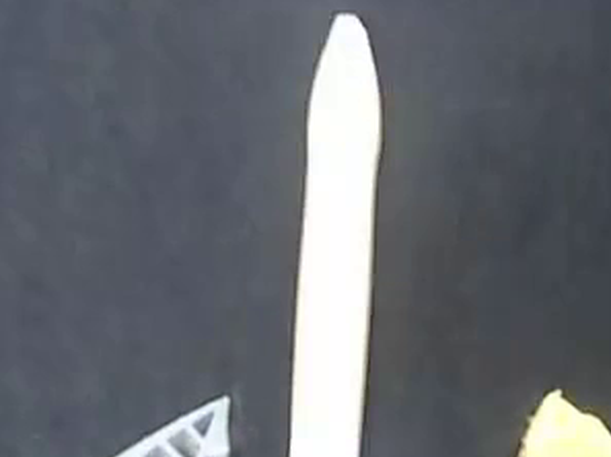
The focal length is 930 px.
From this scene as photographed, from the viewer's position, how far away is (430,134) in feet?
0.496

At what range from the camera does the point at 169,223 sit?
0.148 m

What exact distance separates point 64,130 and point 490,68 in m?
0.068

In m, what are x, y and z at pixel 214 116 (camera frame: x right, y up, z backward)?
(-0.014, 0.018, -0.146)

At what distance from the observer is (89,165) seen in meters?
0.145

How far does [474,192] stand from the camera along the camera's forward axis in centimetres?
15.4

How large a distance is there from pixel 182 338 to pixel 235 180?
0.027 metres

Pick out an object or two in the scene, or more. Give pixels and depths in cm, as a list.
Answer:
- pen [332,311]: 12.6 cm

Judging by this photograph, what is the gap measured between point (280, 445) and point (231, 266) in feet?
0.106

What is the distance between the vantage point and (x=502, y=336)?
15.9cm

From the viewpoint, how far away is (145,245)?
0.487ft

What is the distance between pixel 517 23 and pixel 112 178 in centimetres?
6.9

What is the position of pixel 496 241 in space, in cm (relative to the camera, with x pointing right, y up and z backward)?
(3.2, -0.2, -15.6)

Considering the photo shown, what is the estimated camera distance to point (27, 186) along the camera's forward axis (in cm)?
14.4

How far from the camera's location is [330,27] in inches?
5.75
